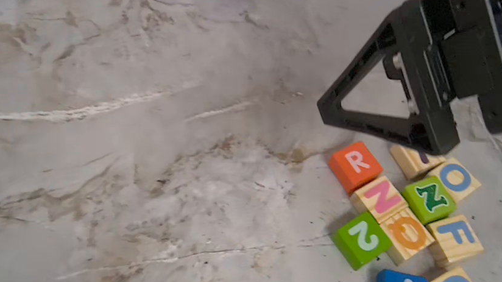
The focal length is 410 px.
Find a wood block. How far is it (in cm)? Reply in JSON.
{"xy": [456, 245], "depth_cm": 29.8}
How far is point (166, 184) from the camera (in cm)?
32.9
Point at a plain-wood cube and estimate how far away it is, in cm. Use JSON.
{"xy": [411, 167], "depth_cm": 32.9}
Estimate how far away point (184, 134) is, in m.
0.350
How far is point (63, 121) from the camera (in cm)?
35.1
